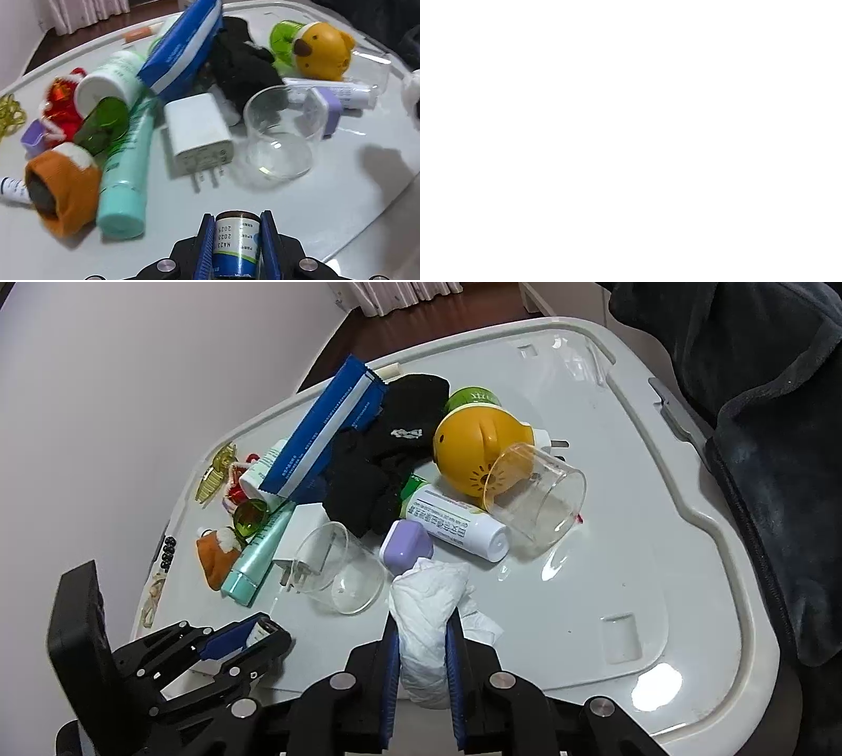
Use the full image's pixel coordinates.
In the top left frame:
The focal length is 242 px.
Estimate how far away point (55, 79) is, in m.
0.144
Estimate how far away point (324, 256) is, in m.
0.124
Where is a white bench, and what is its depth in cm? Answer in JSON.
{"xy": [373, 191], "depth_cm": 15.0}
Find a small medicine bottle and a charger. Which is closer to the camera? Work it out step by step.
Small medicine bottle: pixel (236, 257), depth: about 10.1 cm
Charger: pixel (199, 136), depth: about 14.8 cm
Compare the depths: 10.1 < 14.8
Closer: small medicine bottle
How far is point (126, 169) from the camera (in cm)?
12.9
